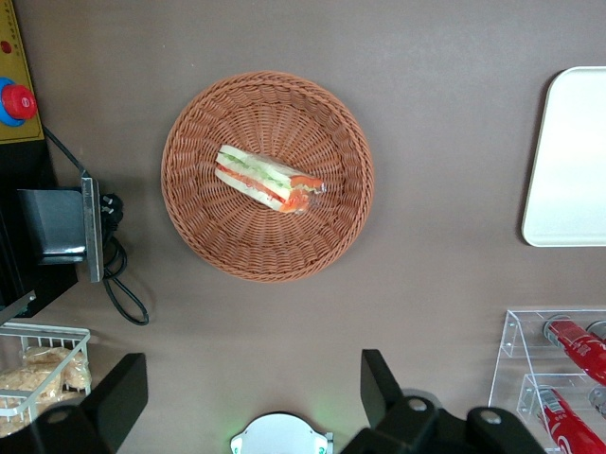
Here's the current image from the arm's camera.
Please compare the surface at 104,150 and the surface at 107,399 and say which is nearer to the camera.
the surface at 107,399
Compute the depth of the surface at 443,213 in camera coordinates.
around 577 mm
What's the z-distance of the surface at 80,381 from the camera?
around 623 mm
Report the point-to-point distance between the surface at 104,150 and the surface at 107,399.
around 522 mm
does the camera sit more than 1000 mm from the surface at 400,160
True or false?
false
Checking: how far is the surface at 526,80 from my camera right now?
around 514 mm
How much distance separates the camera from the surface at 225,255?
around 555 mm
